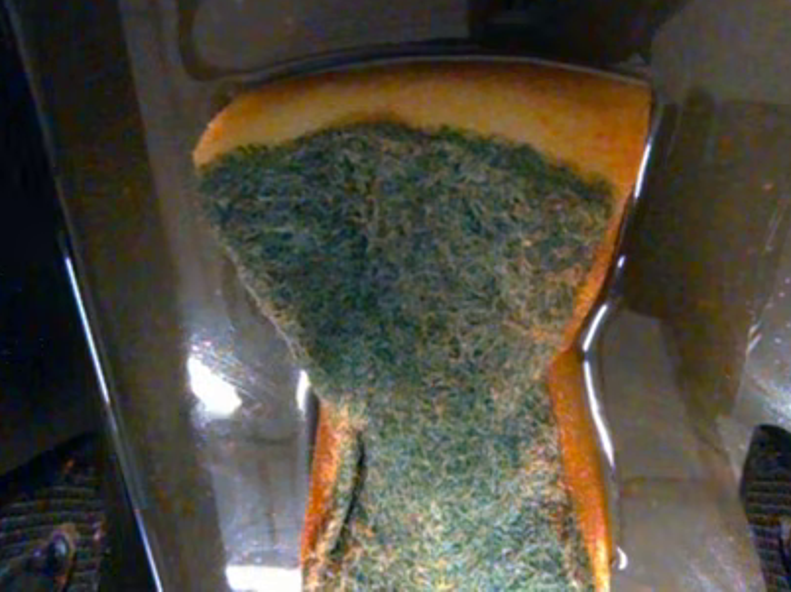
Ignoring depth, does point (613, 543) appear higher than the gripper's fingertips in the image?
no
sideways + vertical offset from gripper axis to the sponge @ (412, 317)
0.1 centimetres to the left / 2.4 centimetres up
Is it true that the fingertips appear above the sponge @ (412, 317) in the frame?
no
